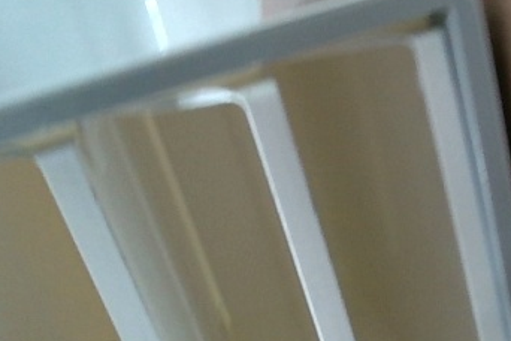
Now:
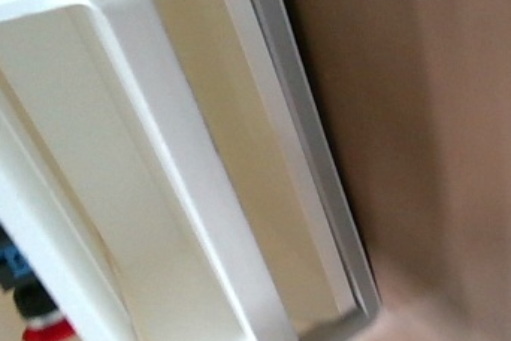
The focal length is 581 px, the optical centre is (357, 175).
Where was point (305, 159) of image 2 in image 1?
[505, 331]
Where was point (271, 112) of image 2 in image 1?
[471, 272]
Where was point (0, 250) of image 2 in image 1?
out of view
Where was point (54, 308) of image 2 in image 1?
out of view
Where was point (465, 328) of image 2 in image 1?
out of view
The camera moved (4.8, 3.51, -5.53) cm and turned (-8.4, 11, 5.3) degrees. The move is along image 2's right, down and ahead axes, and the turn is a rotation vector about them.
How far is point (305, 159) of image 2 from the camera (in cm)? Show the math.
Same point in image 1: (505, 331)
Lens distortion: small
Without the rotation = (505, 331) rotated by (8.4, -11, -5.3) degrees = (397, 231)
Disparity in x = 397 - 305 = 92 px
Pixels from centre = 397 - 357 = 40 px
Depth = (focal length × move right - pixels from centre × move ahead) / disparity = (581 × 4.8 - 40 × (-5.53)) / 92 = (2788.8 - (-221.2)) / 92 = 3010 / 92 = 32.7 cm
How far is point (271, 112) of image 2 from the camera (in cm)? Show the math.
Same point in image 1: (471, 272)
Lens distortion: small
Without the rotation = (471, 272) rotated by (8.4, -11, -5.3) degrees = (362, 179)
Disparity in x = 362 - 271 = 91 px
Pixels from centre = 362 - 357 = 5 px
Depth = (focal length × move right - pixels from centre × move ahead) / disparity = (581 × 4.8 - 5 × (-5.53)) / 91 = (2788.8 - (-27.65)) / 91 = 2816.45 / 91 = 30.9 cm
